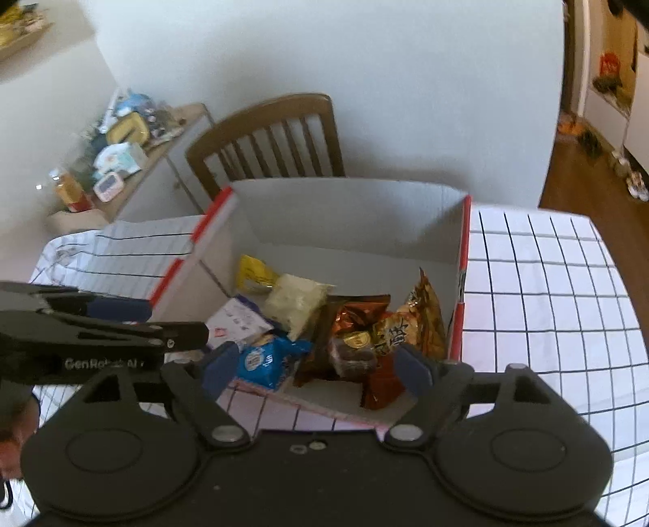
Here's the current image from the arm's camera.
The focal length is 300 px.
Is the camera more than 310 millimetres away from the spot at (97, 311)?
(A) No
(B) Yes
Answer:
A
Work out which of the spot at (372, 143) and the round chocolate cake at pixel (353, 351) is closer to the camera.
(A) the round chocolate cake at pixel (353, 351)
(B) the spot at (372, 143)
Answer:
A
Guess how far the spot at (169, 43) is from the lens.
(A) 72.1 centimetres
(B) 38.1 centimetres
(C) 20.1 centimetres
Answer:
A
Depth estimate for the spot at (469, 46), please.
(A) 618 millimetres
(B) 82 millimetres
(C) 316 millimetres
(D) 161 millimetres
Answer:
A
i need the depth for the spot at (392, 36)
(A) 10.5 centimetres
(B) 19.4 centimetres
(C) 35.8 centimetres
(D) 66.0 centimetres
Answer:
D
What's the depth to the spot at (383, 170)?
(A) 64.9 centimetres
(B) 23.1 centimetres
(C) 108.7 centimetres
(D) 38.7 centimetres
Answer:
C
